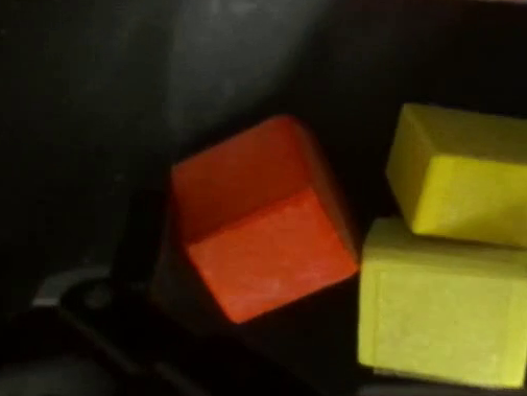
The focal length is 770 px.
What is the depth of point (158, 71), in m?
0.164
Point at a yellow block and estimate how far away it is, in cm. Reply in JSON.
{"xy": [498, 181], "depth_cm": 14.6}
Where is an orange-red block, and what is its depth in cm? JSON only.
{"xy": [266, 230], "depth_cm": 14.4}
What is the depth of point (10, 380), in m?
0.107
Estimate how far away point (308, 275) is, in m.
0.149
